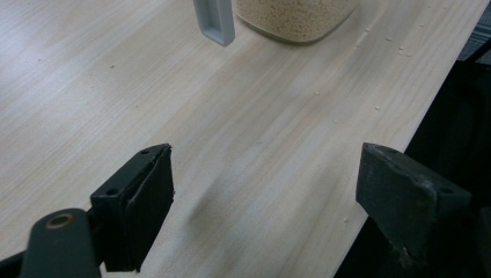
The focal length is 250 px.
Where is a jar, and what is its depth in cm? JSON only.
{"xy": [295, 20], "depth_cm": 14.3}
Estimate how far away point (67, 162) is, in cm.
13.6
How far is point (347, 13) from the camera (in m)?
0.158
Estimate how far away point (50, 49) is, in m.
0.187
